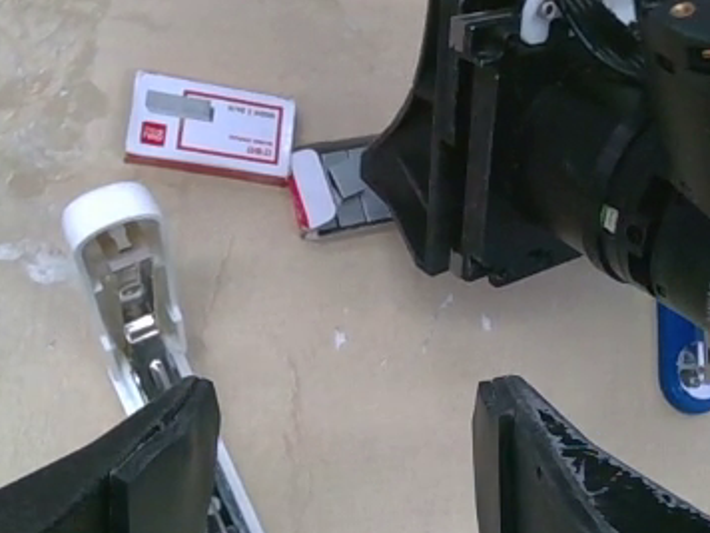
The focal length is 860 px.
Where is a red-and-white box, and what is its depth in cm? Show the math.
Position in the image: (210, 128)
Endpoints: (131, 115), (293, 140)
Size in pixels = sqrt((293 - 131)^2 + (140 - 115)^2) = 164 px
Real size ≈ 6.7 cm
Distance from the camera = focal length * real size / size in pixels = 860 * 6.7 / 164 = 35.1 cm
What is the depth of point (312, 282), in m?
0.379
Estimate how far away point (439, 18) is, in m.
0.252
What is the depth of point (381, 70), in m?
0.412
